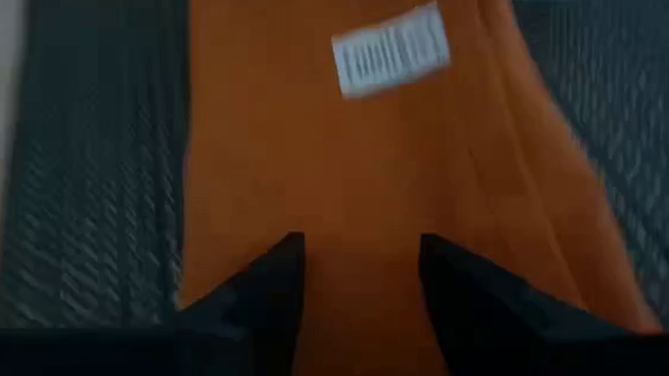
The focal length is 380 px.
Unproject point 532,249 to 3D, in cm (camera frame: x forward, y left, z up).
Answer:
(11.2, -5.8, -1.8)

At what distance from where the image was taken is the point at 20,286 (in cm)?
13.1

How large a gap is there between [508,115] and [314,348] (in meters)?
0.096

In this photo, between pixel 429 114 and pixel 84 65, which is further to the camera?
pixel 84 65

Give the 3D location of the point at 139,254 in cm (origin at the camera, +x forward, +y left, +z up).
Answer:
(13.4, 7.0, -2.4)

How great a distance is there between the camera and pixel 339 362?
0.346 feet

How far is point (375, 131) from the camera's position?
0.129 m

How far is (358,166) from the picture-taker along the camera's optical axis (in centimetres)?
12.5

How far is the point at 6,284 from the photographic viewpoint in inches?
5.15

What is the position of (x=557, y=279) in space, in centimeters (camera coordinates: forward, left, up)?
(10.9, -6.3, -2.6)

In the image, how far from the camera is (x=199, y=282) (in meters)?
0.117

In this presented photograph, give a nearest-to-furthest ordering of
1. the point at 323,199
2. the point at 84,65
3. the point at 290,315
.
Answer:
the point at 290,315 → the point at 323,199 → the point at 84,65

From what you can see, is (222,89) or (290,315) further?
(222,89)

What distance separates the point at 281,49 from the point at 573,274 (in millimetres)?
122

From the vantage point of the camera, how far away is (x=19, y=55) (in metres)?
0.183

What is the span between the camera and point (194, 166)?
131mm

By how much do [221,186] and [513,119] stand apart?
9.9cm

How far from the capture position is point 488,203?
0.118 metres

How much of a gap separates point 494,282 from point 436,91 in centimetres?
7.8

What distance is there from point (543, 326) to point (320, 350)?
6.5cm

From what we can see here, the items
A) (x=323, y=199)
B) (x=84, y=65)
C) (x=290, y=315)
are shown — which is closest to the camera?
(x=290, y=315)

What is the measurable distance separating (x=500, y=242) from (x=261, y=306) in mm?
78
